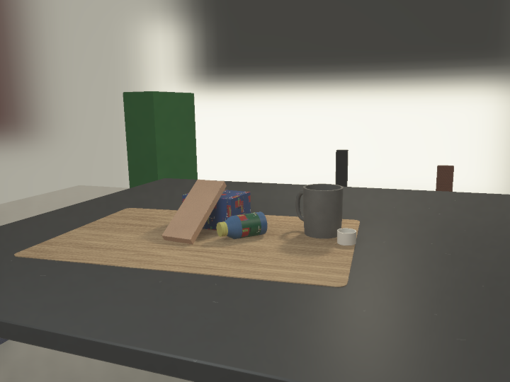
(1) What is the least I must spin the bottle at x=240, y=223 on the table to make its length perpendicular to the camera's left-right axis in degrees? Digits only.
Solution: 62
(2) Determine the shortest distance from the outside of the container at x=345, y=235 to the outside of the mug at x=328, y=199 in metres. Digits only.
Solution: 0.019
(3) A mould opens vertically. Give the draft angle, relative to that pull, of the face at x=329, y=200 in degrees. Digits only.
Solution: 0
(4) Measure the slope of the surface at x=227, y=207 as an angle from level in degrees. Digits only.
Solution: 90
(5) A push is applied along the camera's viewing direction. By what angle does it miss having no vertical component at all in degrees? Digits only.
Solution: 11
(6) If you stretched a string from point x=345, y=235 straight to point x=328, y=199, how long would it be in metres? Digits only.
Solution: 0.083
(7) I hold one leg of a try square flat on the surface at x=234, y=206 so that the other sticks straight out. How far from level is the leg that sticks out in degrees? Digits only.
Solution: 0
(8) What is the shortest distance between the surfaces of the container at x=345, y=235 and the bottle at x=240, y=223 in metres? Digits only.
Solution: 0.148
